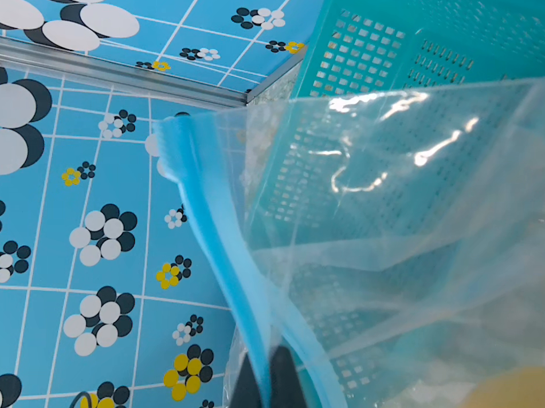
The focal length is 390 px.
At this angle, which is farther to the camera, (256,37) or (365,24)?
(256,37)

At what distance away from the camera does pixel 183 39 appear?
2.012ft

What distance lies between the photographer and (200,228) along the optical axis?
8.8 cm

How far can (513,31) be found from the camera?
261 millimetres

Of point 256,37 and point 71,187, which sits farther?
point 71,187

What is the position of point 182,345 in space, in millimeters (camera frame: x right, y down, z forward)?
(-175, 250, 772)

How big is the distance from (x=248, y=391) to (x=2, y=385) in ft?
2.40

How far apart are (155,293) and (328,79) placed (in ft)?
1.70

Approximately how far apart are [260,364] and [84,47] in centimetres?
69.4

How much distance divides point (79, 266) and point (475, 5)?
0.69 metres

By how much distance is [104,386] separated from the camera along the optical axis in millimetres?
704

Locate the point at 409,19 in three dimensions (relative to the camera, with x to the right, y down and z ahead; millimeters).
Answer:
(145, -184, 397)

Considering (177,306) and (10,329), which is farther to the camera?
(177,306)

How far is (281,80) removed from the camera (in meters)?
0.68

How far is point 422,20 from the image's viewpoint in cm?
38.6

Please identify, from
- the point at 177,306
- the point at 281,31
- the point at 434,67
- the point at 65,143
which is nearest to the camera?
the point at 434,67

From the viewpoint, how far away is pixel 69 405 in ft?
2.22

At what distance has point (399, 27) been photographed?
1.336 ft

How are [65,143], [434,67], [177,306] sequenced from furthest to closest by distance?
[177,306] > [65,143] > [434,67]

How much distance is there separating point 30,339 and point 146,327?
0.19m

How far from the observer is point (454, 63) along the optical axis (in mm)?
373

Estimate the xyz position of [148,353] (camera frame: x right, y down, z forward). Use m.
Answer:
(-0.232, 0.254, 0.742)

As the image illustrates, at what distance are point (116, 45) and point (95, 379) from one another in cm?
54.6
